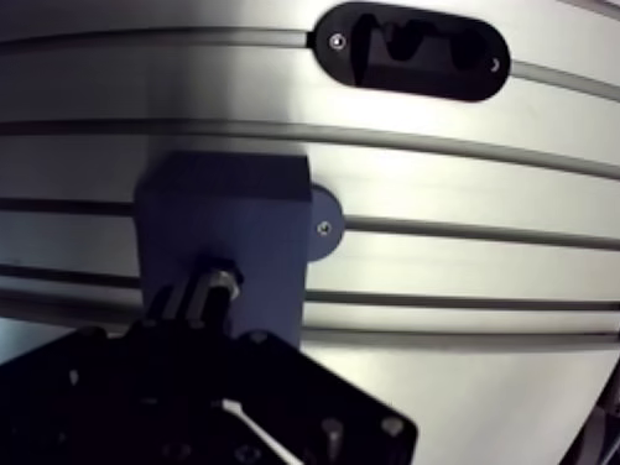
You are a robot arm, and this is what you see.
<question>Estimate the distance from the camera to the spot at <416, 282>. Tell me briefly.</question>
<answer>28.7 centimeters.</answer>
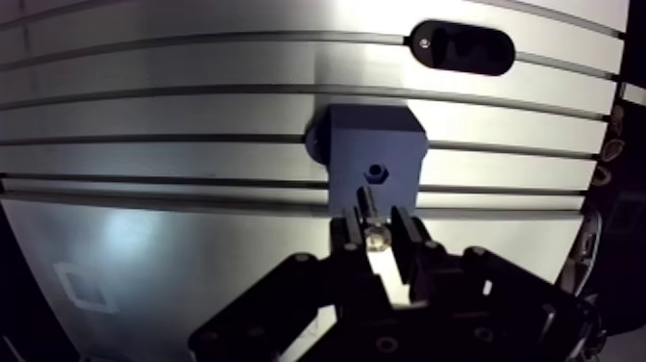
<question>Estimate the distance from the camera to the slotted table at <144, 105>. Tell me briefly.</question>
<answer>34.3 centimeters.</answer>
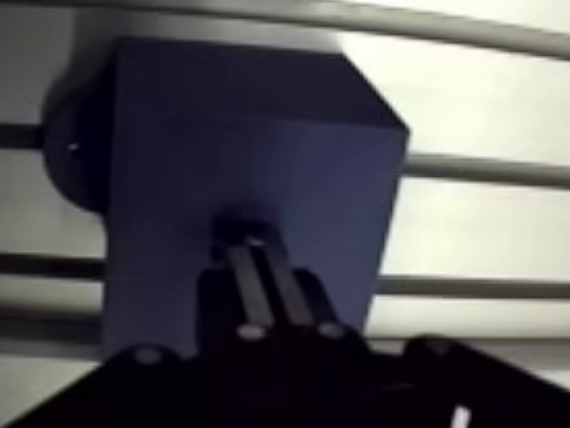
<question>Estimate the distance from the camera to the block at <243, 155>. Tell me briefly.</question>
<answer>19.9 centimeters.</answer>
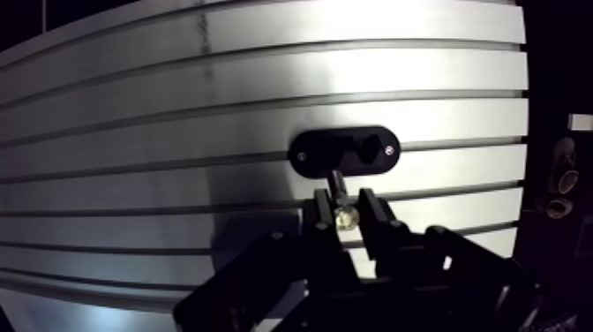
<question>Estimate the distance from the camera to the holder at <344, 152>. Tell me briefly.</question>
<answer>30.2 centimeters.</answer>
